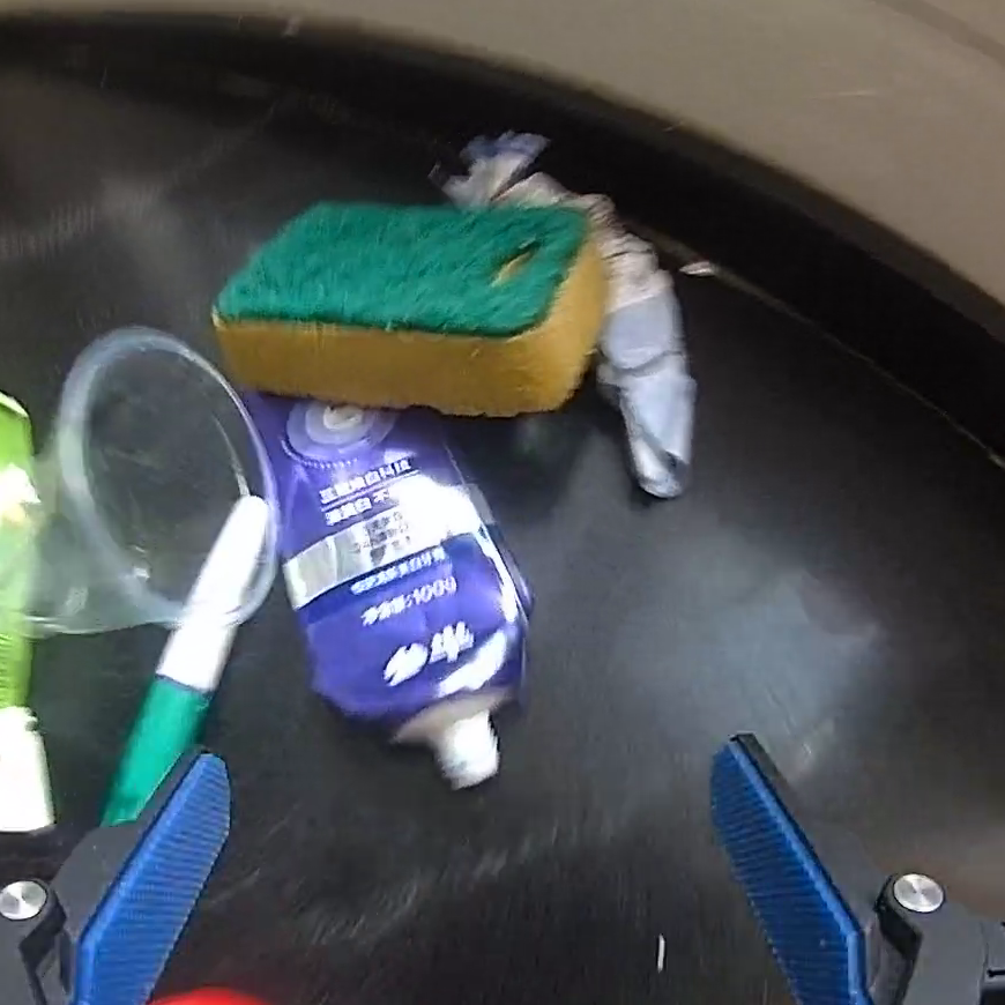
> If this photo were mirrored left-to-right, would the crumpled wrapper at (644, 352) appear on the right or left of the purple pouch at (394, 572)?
Left.
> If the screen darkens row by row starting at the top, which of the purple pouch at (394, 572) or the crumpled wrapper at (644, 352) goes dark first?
The crumpled wrapper.
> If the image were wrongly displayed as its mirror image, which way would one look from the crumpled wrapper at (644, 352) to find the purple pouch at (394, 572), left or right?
Right.
